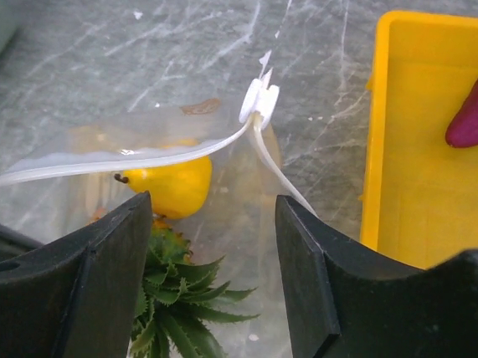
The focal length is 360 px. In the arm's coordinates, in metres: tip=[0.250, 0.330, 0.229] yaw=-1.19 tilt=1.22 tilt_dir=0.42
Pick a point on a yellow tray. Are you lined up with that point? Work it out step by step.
Yellow tray: pixel (439, 209)
Where the gripper would land if lowered vertically: (251, 253)
Gap right in the image ≈ 0.185 m
Gap up in the image ≈ 0.039 m
Image right, in the arm's axes = (cos(yaw), sin(yaw)) = (cos(-1.19), sin(-1.19)) = (0.372, -0.928)
Image up, in the arm's axes = (-sin(yaw), cos(yaw)) = (0.928, 0.372)
Move = gap right · image right + gap up · image up = 0.185 · (0.372, -0.928) + 0.039 · (0.928, 0.372) = (0.105, -0.157) m
Target = tip + move = (0.250, 0.330) + (0.105, -0.157) = (0.355, 0.173) m
Length of the move = √(0.105² + (-0.157)²) = 0.189 m
Lined up (within 0.02 m)? 0.189 ≥ 0.02, so no
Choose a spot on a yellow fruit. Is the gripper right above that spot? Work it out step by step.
Yellow fruit: pixel (176, 183)
Where the gripper would land if lowered vertically: (251, 253)
Gap right in the image ≈ -0.055 m
Gap up in the image ≈ 0.049 m
Image right, in the arm's axes = (cos(yaw), sin(yaw)) = (cos(-1.19), sin(-1.19)) = (0.372, -0.928)
Image up, in the arm's axes = (-sin(yaw), cos(yaw)) = (0.928, 0.372)
Move = gap right · image right + gap up · image up = -0.055 · (0.372, -0.928) + 0.049 · (0.928, 0.372) = (0.025, 0.069) m
Target = tip + move = (0.250, 0.330) + (0.025, 0.069) = (0.275, 0.399) m
Length of the move = √(0.025² + 0.069²) = 0.073 m
Lined up (within 0.02 m)? 0.073 ≥ 0.02, so no
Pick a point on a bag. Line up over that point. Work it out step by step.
Bag: pixel (92, 186)
Where the gripper would land if lowered vertically: (251, 253)
Gap right in the image ≈ -0.170 m
Gap up in the image ≈ 0.072 m
Image right, in the arm's axes = (cos(yaw), sin(yaw)) = (cos(-1.19), sin(-1.19)) = (0.372, -0.928)
Image up, in the arm's axes = (-sin(yaw), cos(yaw)) = (0.928, 0.372)
Move = gap right · image right + gap up · image up = -0.170 · (0.372, -0.928) + 0.072 · (0.928, 0.372) = (0.004, 0.185) m
Target = tip + move = (0.250, 0.330) + (0.004, 0.185) = (0.254, 0.515) m
Length of the move = √(0.004² + 0.185²) = 0.185 m
Lined up to begin with (within 0.02 m)? 0.185 ≥ 0.02, so no
